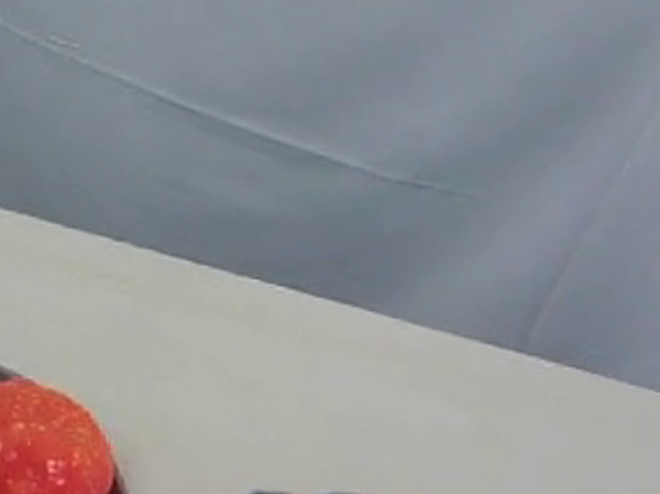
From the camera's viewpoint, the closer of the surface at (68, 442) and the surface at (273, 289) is the surface at (68, 442).
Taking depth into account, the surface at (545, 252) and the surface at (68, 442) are 77.1 cm apart.
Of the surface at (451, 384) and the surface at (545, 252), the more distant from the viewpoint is the surface at (545, 252).
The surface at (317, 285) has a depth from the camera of 129.4 cm.
